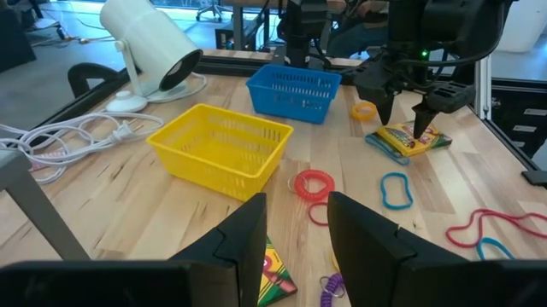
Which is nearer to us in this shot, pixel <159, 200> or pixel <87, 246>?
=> Pixel <87, 246>.
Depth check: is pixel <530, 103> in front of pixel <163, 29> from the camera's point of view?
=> No.
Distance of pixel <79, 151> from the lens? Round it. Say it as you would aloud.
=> Thirty-eight centimetres.
